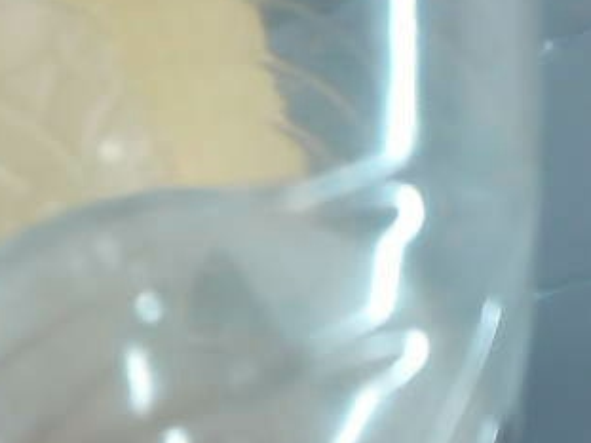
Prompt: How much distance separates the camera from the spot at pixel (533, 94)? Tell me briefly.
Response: Close to 155 cm.

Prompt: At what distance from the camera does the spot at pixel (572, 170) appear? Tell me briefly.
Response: Close to 153 cm.

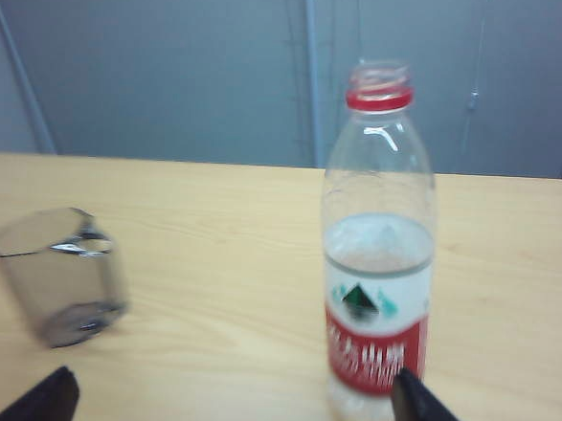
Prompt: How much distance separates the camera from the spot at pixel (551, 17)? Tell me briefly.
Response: Close to 146 cm.

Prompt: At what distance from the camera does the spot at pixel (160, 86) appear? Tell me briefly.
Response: Close to 203 cm.

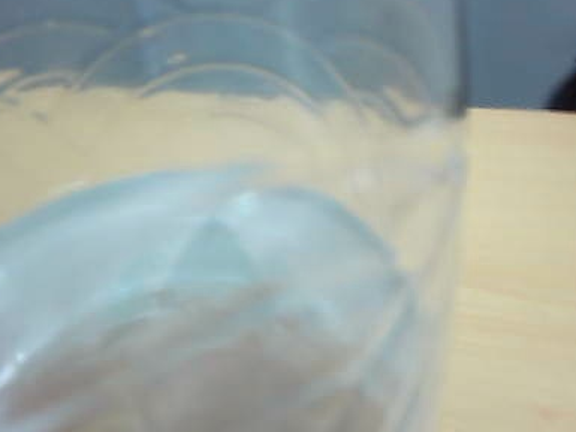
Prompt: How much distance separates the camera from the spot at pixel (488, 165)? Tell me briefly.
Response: Close to 40 cm.

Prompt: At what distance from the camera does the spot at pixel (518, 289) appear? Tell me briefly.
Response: Close to 30 cm.

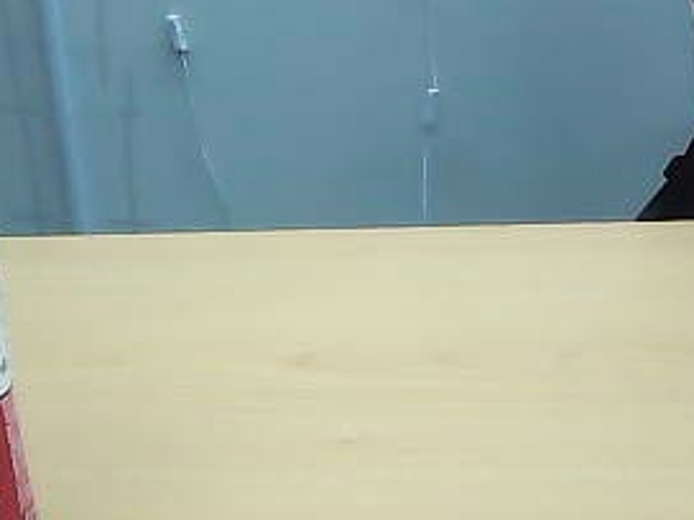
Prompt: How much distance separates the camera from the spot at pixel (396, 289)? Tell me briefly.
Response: Close to 65 cm.

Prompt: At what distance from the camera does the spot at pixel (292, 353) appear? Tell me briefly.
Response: Close to 58 cm.

